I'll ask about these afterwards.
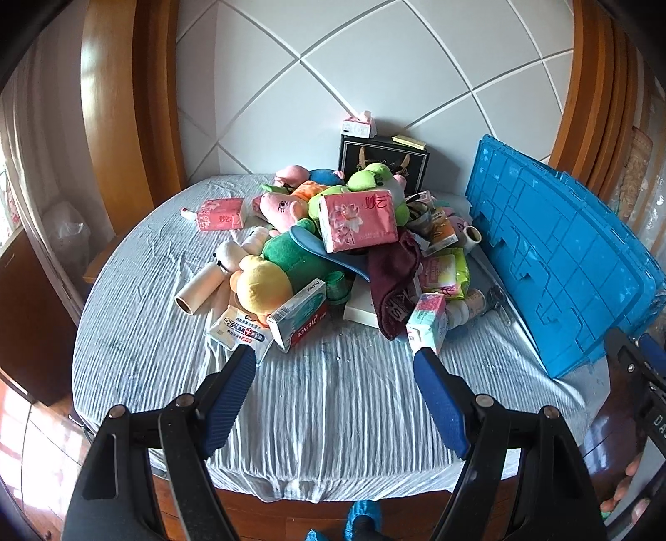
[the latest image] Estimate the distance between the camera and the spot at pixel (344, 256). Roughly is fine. The spot at pixel (344, 256) sits about 40 cm away.
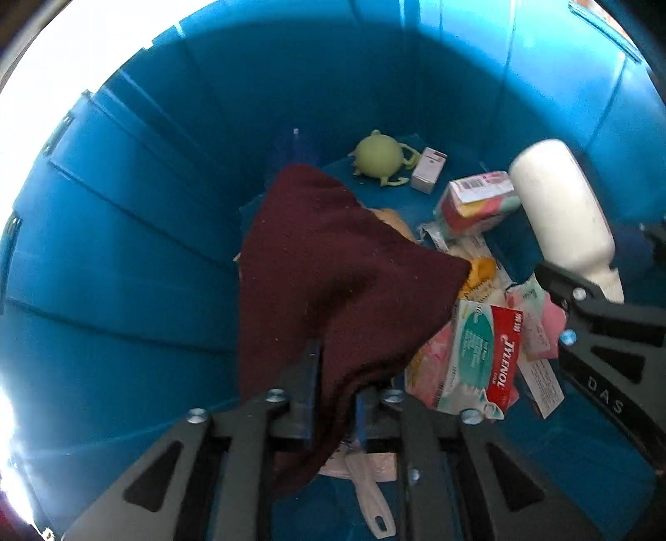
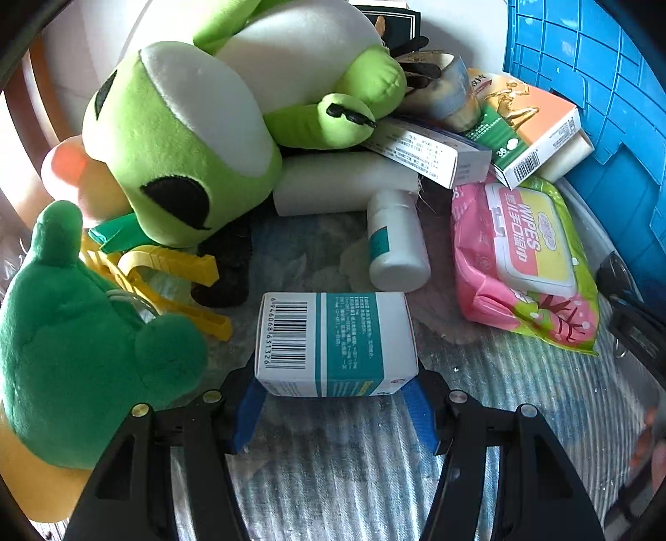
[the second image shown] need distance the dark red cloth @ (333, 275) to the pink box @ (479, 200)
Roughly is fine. I get 16 cm.
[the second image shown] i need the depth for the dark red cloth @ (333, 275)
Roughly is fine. It's about 12 cm away.
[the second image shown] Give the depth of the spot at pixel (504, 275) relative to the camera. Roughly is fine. 25 cm from the camera.
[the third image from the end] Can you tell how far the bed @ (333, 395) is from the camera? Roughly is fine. The depth is 32 cm.
